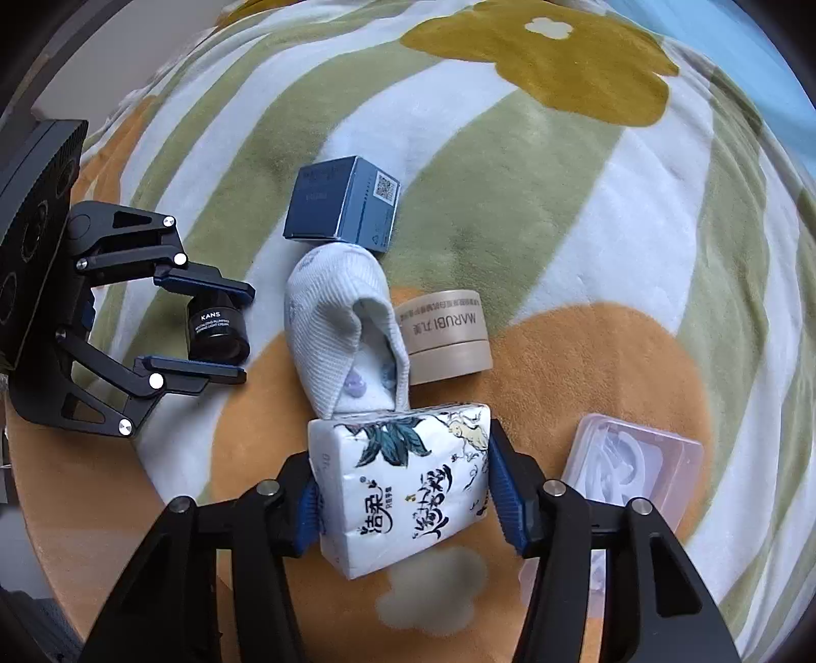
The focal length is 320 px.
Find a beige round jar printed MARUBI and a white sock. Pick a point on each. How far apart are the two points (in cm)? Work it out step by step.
Beige round jar printed MARUBI: pixel (449, 337), depth ~ 11.5 cm
White sock: pixel (342, 327), depth ~ 10.0 cm
Difference across the image ~ 3.7 cm
Depth difference = 11.5 - 10.0 = 1.5 cm
Straight-line distance = sqrt(difference across the image**2 + depth difference**2) = sqrt(3.7**2 + 1.5**2) = 4.0 cm
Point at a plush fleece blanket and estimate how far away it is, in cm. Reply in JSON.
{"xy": [587, 245], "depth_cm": 12.3}
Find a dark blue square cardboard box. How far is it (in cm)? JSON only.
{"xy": [340, 204], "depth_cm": 11.6}
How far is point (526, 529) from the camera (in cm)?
6.6
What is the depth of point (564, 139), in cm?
12.9
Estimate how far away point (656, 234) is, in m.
0.114
